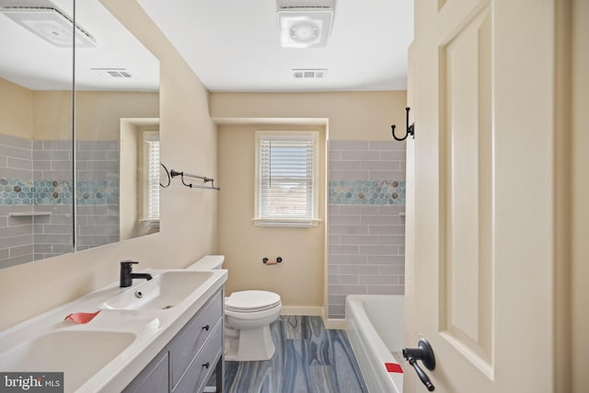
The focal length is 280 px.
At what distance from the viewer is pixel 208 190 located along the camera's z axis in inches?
112

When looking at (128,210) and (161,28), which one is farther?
(161,28)

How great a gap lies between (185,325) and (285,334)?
1.74 m

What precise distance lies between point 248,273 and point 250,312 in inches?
40.1

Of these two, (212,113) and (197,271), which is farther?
(212,113)

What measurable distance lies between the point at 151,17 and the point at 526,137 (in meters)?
2.05

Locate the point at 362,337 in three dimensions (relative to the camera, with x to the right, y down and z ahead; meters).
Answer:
(0.50, 1.03, 2.03)

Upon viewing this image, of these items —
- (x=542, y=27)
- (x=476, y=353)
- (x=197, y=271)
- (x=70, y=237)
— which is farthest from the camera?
(x=197, y=271)

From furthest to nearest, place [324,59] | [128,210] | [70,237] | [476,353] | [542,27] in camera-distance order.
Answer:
[324,59] > [128,210] > [70,237] > [476,353] > [542,27]

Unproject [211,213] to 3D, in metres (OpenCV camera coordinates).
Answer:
(-0.88, 0.18, 2.92)

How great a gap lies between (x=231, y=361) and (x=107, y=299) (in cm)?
142

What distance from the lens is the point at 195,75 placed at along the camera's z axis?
8.14 ft

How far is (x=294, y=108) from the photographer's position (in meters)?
2.88

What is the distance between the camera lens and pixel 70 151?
105 centimetres

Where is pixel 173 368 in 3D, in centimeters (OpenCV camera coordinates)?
(-45, 65, 104)

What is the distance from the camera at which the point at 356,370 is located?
2150 mm

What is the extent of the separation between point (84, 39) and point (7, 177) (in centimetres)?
65

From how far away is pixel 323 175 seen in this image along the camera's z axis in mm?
3172

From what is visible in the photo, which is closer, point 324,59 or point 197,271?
point 197,271

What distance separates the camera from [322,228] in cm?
316

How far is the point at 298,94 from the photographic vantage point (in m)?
2.88

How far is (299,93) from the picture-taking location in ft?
9.46

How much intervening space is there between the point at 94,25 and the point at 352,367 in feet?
8.71
